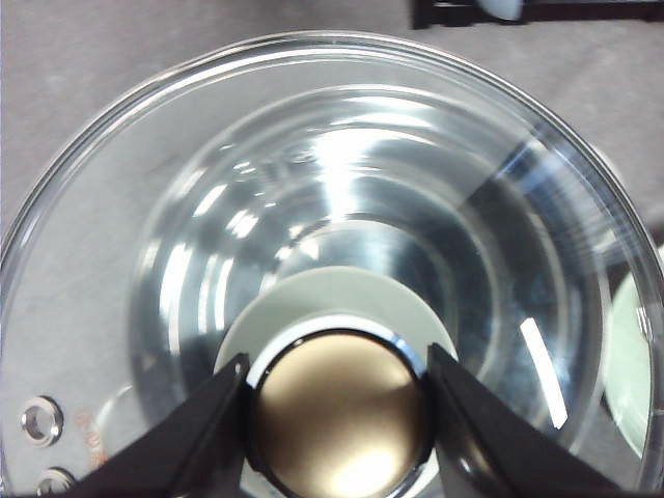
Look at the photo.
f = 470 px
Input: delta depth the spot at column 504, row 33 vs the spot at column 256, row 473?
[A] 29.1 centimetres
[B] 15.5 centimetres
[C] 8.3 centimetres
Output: A
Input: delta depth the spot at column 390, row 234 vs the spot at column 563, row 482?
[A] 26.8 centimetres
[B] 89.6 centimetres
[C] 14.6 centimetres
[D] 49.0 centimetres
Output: A
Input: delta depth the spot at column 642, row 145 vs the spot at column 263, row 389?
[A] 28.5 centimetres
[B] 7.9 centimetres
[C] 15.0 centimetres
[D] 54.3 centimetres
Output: A
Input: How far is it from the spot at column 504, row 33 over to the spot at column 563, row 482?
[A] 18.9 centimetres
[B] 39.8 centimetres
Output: B
